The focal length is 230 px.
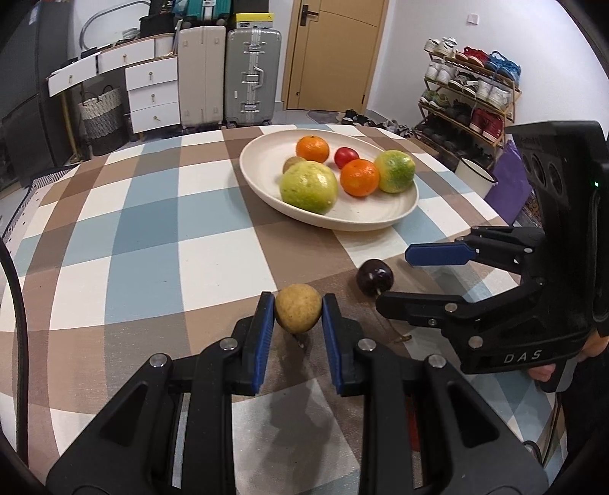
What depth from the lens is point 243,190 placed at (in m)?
0.233

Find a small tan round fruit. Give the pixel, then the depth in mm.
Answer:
[299,307], 108 mm

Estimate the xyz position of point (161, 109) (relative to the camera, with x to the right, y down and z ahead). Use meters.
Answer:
(-0.883, -0.831, 1.158)

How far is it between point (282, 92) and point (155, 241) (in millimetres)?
2107

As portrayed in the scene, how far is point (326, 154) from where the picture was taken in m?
0.264

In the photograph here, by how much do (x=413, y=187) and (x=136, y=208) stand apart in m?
0.300

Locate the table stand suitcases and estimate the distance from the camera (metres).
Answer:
[251,76], 1.204 metres

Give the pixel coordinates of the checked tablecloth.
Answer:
[152,228]

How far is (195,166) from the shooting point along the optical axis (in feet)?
0.848

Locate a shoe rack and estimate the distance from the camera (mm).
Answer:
(468, 95), 931 mm

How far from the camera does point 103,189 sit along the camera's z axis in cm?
21.2

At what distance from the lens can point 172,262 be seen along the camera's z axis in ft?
0.527

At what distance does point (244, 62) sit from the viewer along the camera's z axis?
44.28 inches

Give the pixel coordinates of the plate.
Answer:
(266,190)

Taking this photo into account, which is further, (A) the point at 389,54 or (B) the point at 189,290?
(A) the point at 389,54

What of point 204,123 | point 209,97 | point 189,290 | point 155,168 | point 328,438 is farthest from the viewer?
point 204,123

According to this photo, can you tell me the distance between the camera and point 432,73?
1078 mm

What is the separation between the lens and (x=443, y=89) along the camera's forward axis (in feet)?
3.989

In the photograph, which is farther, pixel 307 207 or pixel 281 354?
pixel 307 207

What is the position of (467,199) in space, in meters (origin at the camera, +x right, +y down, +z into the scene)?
(0.275, -0.063, 0.302)

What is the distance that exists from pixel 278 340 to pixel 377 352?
75mm

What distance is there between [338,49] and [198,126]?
146.3 centimetres
